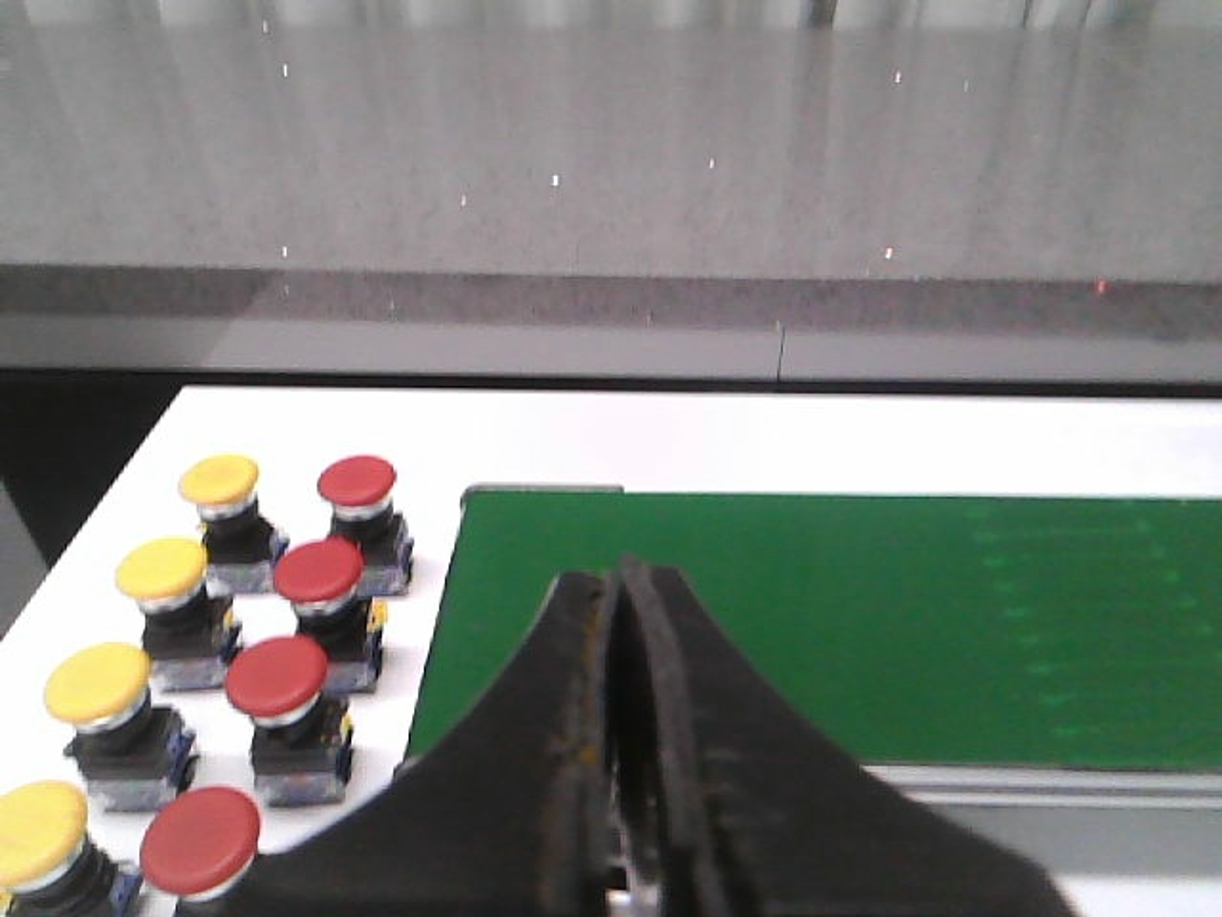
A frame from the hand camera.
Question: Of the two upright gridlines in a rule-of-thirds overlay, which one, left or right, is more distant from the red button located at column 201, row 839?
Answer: right

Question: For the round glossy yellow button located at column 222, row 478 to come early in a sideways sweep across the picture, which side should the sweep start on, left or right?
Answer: left

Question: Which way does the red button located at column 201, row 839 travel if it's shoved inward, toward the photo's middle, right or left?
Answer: right

